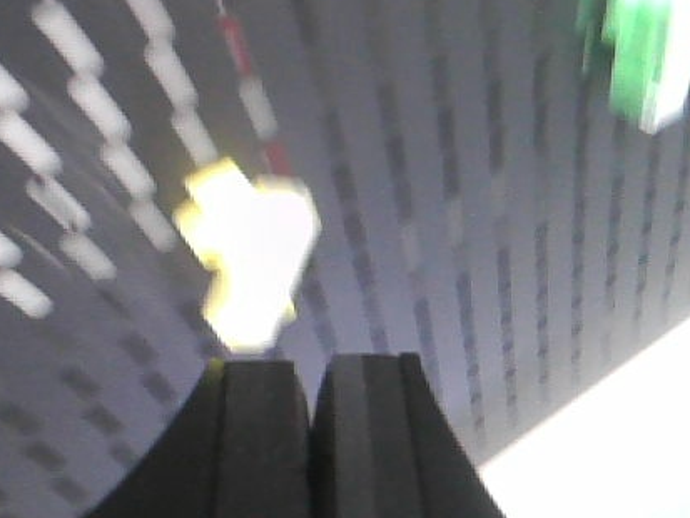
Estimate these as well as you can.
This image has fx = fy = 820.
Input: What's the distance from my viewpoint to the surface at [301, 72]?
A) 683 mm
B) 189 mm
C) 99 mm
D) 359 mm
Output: B) 189 mm
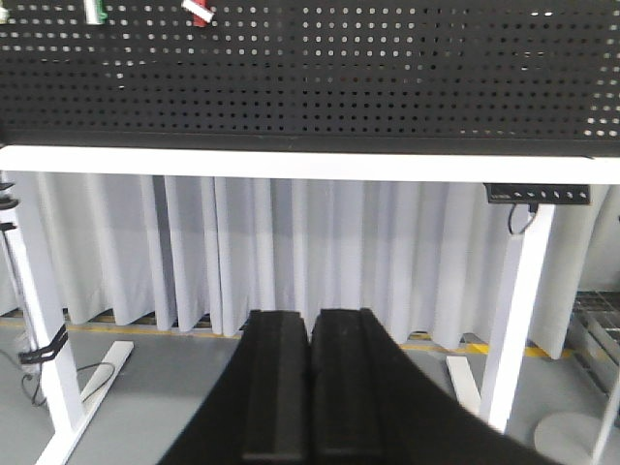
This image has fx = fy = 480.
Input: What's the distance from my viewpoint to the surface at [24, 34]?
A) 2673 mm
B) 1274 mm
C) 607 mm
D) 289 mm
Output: C) 607 mm
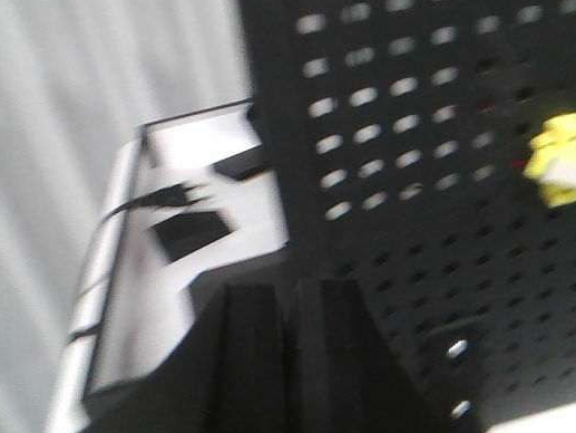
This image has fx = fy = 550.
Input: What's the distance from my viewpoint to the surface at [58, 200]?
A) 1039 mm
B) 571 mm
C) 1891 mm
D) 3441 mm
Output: A) 1039 mm
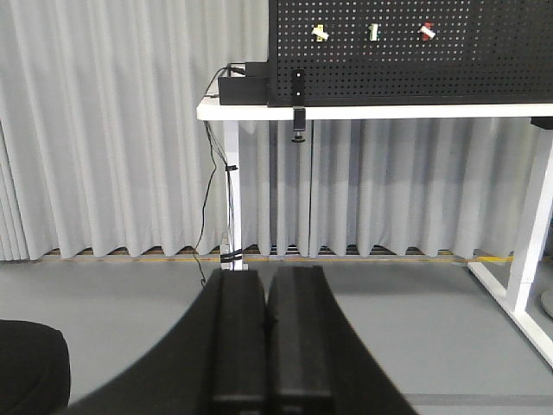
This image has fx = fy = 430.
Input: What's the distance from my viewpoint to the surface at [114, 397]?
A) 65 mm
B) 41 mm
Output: A) 65 mm
